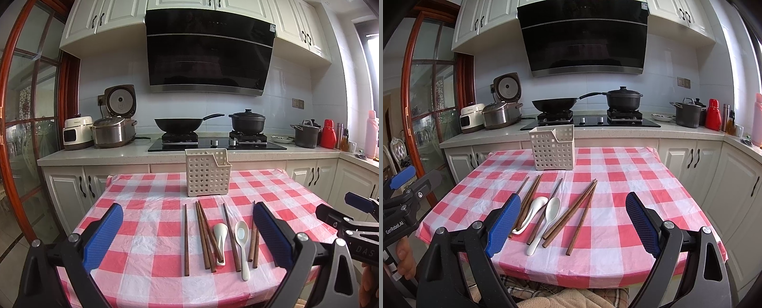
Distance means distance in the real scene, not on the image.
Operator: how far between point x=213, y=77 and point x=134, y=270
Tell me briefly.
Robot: ~1208 mm
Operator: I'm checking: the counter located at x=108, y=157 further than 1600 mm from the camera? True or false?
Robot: False.
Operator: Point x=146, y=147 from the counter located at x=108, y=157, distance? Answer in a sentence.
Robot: It's about 253 mm.
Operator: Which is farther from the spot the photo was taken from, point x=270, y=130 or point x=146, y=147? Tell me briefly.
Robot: point x=270, y=130
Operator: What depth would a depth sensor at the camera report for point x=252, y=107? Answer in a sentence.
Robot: The camera is 1300 mm from point x=252, y=107.
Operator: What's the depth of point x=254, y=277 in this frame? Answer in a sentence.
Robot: Its depth is about 208 mm.
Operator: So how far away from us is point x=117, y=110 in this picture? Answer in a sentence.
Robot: I'd say 1143 mm.
